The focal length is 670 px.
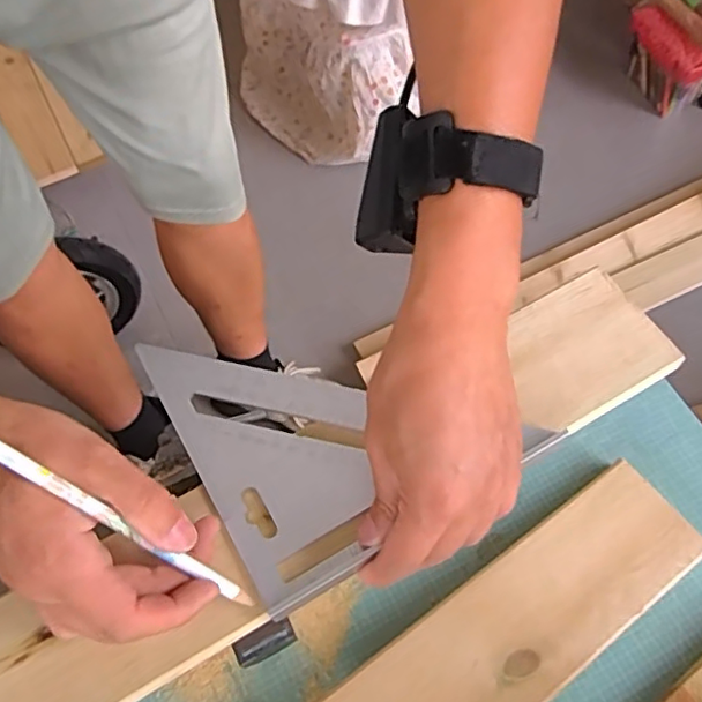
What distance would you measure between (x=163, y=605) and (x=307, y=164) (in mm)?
1182

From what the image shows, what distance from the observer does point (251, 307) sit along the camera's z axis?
2.813 ft

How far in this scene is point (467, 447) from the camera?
11.59 inches

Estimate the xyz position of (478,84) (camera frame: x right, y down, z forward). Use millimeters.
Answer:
(55, -112, 288)

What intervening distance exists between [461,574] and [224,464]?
18.9cm

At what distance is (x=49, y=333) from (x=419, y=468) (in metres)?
0.591

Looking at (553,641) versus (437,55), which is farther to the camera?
(553,641)

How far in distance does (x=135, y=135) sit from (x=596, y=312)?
427mm

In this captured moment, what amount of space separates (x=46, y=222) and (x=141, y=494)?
47.4 centimetres

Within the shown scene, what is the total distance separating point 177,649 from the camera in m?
0.330

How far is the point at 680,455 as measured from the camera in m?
0.484

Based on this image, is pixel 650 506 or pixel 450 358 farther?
pixel 650 506

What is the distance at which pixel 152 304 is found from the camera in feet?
3.955

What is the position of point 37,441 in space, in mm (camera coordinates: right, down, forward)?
(-141, 42, 303)

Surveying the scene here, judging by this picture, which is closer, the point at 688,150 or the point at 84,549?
the point at 84,549

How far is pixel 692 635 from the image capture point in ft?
1.387

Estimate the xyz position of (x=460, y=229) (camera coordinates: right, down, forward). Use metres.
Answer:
(0.048, -0.052, 0.291)

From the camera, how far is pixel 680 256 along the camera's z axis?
122.2cm

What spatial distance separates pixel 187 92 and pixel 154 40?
0.050m

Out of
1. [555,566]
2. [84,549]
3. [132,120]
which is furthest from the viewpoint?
[132,120]

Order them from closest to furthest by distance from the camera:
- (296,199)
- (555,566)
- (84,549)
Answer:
(84,549) → (555,566) → (296,199)

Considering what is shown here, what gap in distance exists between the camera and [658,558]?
428mm

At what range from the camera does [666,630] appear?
0.425 m
